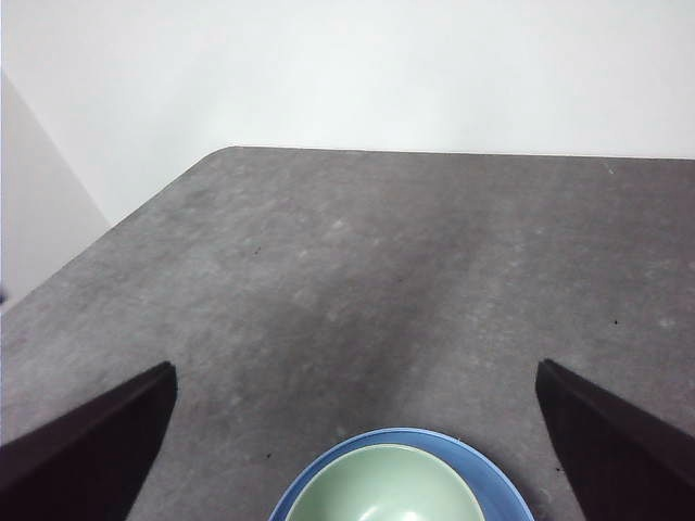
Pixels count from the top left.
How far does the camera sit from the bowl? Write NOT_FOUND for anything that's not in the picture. The bowl is at a depth of 38.3 centimetres.
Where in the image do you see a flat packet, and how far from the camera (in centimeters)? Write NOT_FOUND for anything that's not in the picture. NOT_FOUND
